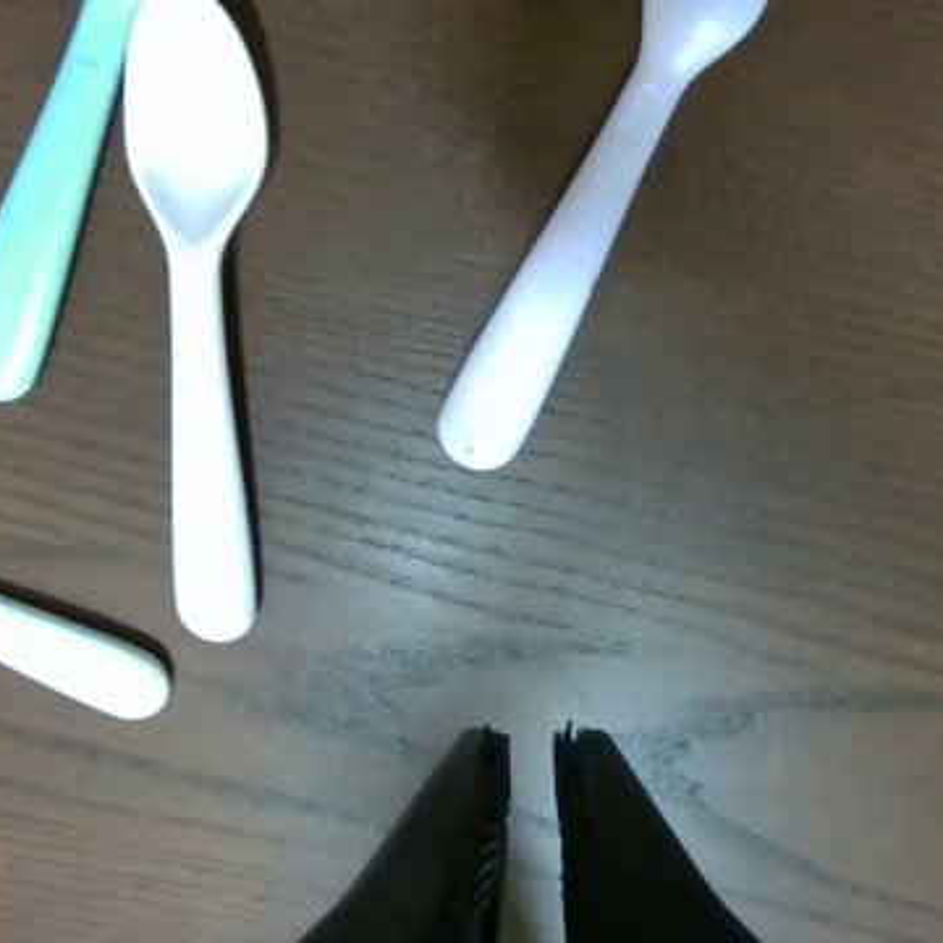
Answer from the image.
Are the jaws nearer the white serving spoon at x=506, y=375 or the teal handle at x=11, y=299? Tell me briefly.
The answer is the white serving spoon.
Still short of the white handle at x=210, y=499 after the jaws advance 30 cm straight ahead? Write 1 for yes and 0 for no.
0
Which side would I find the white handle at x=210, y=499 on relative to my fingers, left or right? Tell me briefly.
For the white handle at x=210, y=499, it's left.
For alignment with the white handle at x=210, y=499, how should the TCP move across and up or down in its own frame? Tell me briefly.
Shift 8.0 cm to the left and 3.1 cm down.
